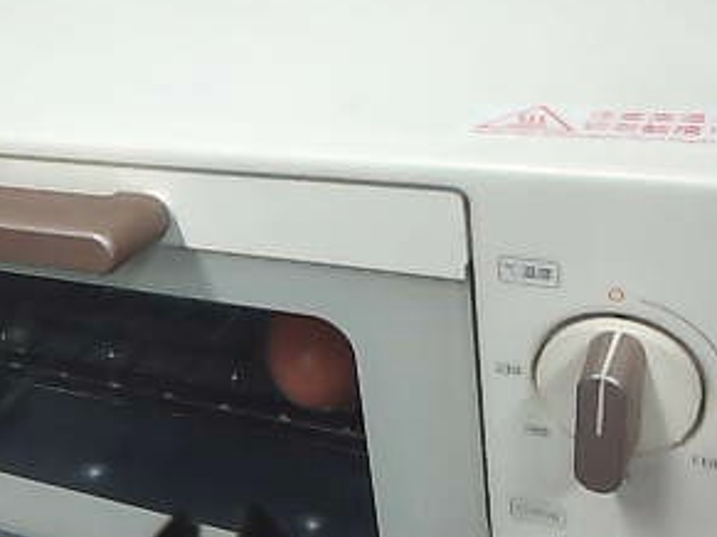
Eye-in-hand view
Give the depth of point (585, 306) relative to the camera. ~0.253 m
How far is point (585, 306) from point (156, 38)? ~0.172 m
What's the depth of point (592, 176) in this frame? ~0.238 m
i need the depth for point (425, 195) ~0.255 m
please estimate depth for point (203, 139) ~0.277 m
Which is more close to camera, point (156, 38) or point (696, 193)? point (696, 193)
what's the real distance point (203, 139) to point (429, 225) ~0.062 m
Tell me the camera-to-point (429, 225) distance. ~0.258 m
